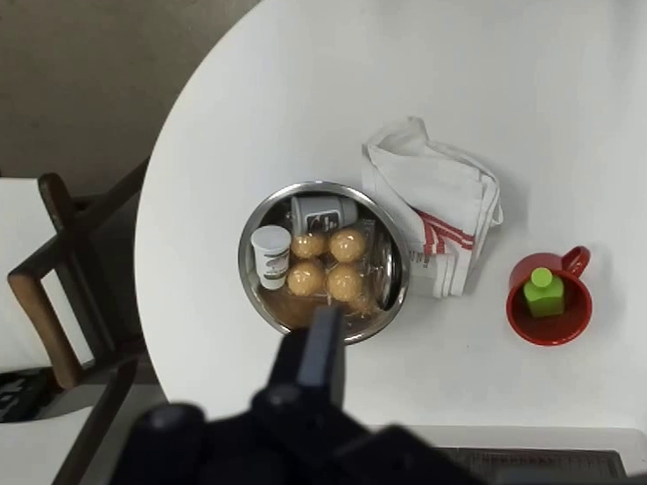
- if the fingers only open to 5 cm, is the red cup narrow enough for them?
- no
- In the wrist camera image, does the red cup need to be moved right or left to be at the packet?
- left
